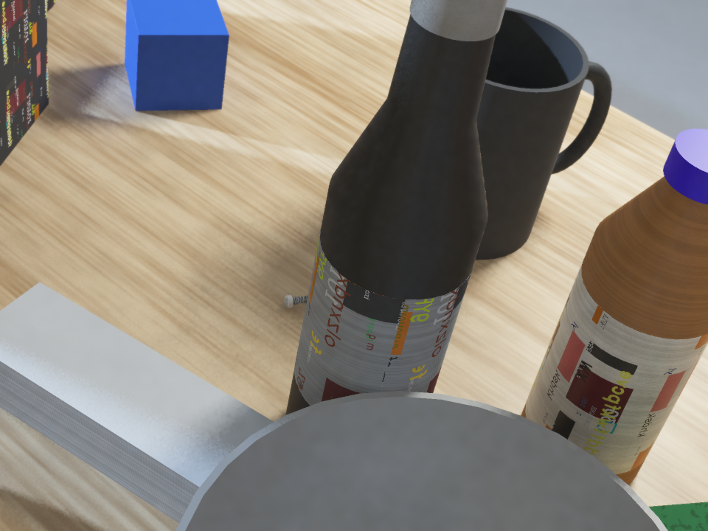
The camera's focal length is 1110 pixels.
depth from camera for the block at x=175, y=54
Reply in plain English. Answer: The camera is 63.9 centimeters from the block at x=175, y=54.
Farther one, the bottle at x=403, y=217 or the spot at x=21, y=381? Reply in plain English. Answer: I think the spot at x=21, y=381.
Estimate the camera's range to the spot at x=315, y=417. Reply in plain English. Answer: Close to 42.3 centimeters.
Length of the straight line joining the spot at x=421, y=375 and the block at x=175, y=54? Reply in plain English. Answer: That's roughly 29.1 centimeters.
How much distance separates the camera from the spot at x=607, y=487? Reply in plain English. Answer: Looks like 42.3 centimeters.
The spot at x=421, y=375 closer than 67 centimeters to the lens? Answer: Yes
